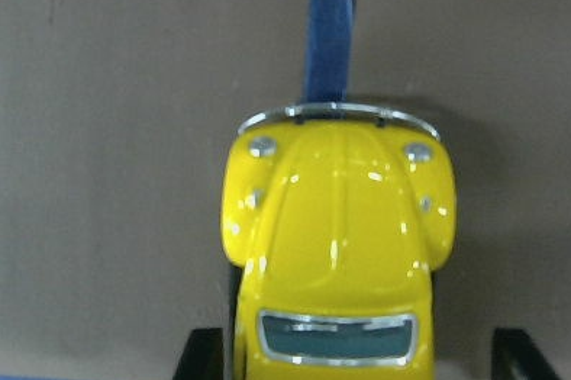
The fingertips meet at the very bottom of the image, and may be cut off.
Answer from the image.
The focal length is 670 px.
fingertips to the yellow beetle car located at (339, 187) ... 0.06 metres
